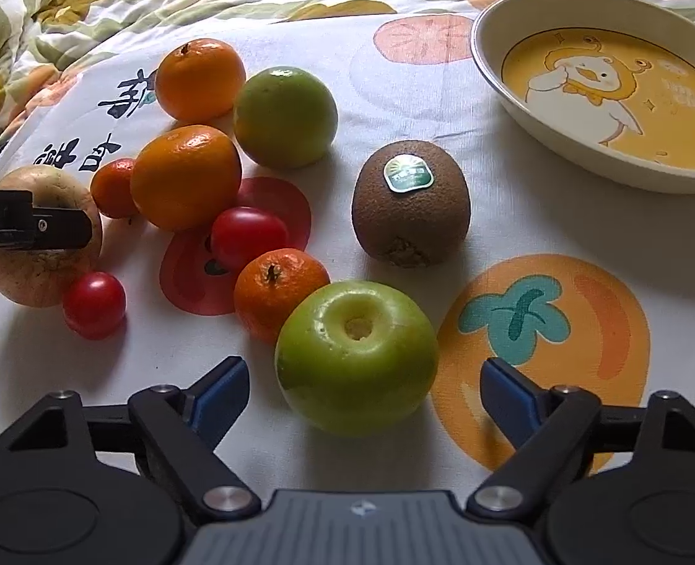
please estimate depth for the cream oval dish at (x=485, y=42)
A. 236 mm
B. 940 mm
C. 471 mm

A

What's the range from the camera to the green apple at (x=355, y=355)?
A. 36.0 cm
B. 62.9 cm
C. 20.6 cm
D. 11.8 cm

D

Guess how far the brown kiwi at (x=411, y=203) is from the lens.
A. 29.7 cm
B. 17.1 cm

B

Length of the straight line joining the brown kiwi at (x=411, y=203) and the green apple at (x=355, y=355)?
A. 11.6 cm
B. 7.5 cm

B

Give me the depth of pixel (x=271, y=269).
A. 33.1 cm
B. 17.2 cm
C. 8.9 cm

B

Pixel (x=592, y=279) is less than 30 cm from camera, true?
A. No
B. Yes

B

